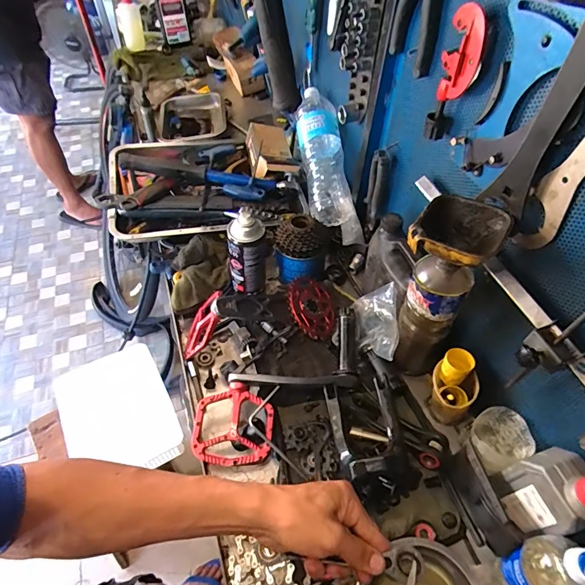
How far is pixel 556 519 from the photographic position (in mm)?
433

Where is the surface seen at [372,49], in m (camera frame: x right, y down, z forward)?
(0.134, -0.408, 0.671)

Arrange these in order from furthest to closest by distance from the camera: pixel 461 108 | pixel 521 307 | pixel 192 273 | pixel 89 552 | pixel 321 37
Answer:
pixel 321 37, pixel 192 273, pixel 461 108, pixel 521 307, pixel 89 552

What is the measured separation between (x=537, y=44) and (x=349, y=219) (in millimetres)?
456

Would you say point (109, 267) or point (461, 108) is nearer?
point (461, 108)

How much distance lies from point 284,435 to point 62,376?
4.494 ft

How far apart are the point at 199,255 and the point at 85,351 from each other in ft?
4.052

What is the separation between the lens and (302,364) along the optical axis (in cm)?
70.0

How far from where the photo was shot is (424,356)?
0.661 meters

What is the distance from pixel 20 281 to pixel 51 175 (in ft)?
2.272

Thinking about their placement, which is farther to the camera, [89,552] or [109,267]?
[109,267]

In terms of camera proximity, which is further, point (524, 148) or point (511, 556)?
point (511, 556)

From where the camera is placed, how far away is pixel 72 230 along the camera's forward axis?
85.81 inches

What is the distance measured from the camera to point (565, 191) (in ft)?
1.332

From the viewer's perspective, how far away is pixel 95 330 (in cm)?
178.4

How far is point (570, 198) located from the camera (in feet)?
1.322

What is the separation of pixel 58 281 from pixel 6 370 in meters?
0.498

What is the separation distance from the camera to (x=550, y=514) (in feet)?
1.471

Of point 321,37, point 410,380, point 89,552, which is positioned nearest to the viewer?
point 89,552

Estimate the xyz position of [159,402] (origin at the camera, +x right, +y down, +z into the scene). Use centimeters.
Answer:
(-51.5, 42.8, 155.3)

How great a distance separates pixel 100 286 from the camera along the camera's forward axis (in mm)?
1934

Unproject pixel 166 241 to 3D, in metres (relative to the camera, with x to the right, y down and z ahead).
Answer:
(-0.256, -0.104, 0.812)

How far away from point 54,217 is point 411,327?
89.60 inches
